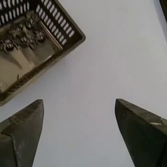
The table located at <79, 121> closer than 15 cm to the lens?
no

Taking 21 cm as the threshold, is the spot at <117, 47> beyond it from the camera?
yes

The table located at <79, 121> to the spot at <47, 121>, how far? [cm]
approx 5.6 cm

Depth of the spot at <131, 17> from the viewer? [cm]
Estimated at 36.6 cm.

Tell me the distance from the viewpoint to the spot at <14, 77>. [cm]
21.9 cm.

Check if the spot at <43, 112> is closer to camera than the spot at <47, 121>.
yes

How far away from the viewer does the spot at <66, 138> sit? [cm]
It's about 24.2 cm away.

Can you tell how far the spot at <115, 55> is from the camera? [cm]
About 32.2 cm.

